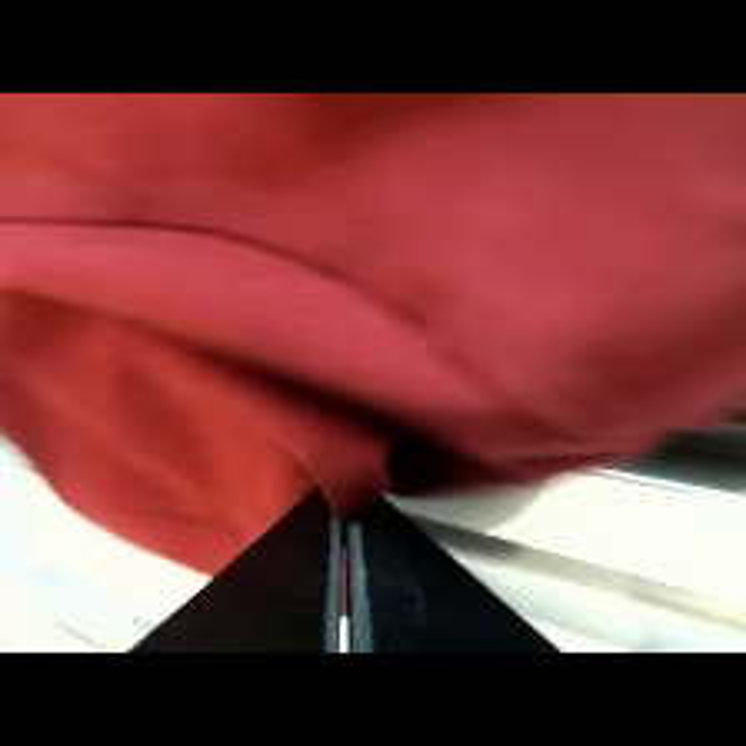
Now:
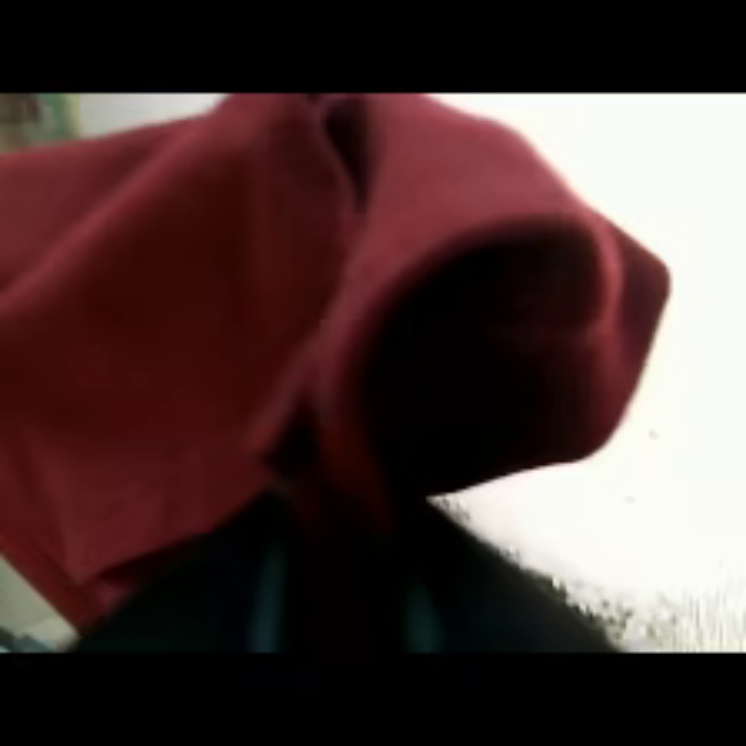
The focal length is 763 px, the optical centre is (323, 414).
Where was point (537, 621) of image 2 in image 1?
on the gripper
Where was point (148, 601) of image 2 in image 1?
on the gripper
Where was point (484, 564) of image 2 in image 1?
on the gripper
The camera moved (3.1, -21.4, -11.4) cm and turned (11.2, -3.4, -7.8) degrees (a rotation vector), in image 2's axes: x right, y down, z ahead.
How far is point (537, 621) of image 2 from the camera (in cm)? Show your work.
In image 1: it moves with the camera, so can't triangulate
Depth by eye ≈ 10.4 cm
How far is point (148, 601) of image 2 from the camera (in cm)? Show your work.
In image 1: it moves with the camera, so can't triangulate
Depth by eye ≈ 10.9 cm
